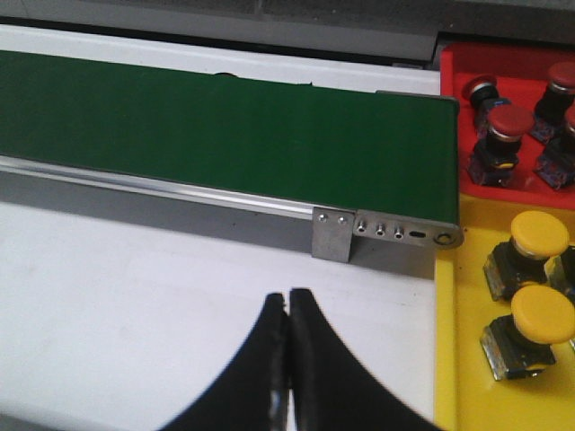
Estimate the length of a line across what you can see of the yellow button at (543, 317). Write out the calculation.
Actual size ~ 3.7 cm
Edge pixels: (543, 285), (543, 343)
Size in the image = 343 - 285 = 58 px
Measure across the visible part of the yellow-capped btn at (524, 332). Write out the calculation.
Actual size ~ 4.2 cm
Edge pixels: (505, 316), (555, 360)
Size in the image = sqrt((555 - 505)**2 + (360 - 316)**2) = 67 px
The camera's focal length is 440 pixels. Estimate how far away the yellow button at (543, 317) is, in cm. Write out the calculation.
Depth = focal length * actual size / size in the image = 440 * 3.7 / 58 = 28.1 cm
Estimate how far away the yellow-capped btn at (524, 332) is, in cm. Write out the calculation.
Depth = focal length * actual size / size in the image = 440 * 4.2 / 67 = 27.6 cm
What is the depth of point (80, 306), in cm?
37.4
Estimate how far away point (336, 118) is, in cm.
41.1
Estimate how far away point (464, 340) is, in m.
0.34
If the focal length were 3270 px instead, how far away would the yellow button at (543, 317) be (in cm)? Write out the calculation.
Depth = focal length * actual size / size in the image = 3270 * 3.7 / 58 = 208.6 cm
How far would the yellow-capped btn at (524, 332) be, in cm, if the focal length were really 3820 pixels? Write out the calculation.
Depth = focal length * actual size / size in the image = 3820 * 4.2 / 67 = 239.5 cm
